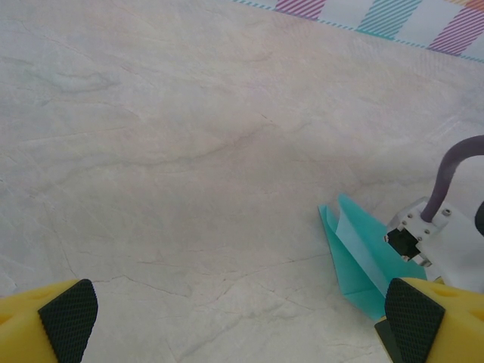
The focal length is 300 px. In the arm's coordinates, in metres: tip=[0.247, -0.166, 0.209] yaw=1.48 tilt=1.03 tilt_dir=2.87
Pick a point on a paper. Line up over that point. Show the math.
Paper: at (367, 262)
Going straight down, the gripper lands at: (175, 337)
Error right in the picture ≈ 0.199 m
Error up in the picture ≈ 0.074 m
Picture right, in the arm's axes = (cos(yaw), sin(yaw)) = (cos(1.48), sin(1.48)) = (0.091, 0.996)
Picture up, in the arm's axes = (-sin(yaw), cos(yaw)) = (-0.996, 0.091)
Move = error right * picture right + error up * picture up = 0.199 * (0.091, 0.996) + 0.074 * (-0.996, 0.091) = (-0.056, 0.205) m
Goal = tip + move = (0.247, -0.166) + (-0.056, 0.205) = (0.191, 0.039) m
Distance to move = sqrt((-0.056)^2 + 0.205^2) = 0.213 m
Lined up to begin with (within 0.02 m)? 0.213 >= 0.02, so no
